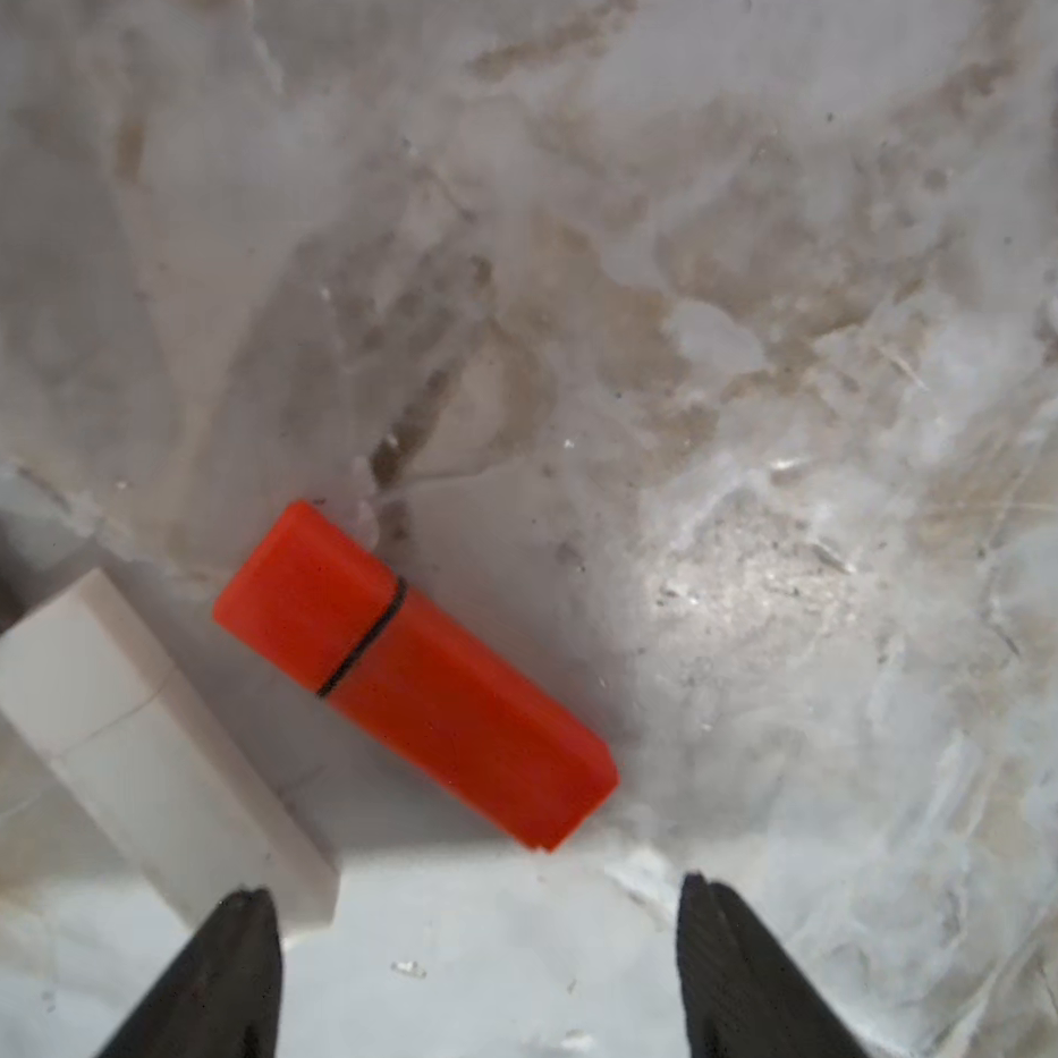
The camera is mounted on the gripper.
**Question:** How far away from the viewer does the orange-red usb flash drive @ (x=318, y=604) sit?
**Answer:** 9.1 cm

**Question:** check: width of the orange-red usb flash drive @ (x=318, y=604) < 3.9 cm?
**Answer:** yes

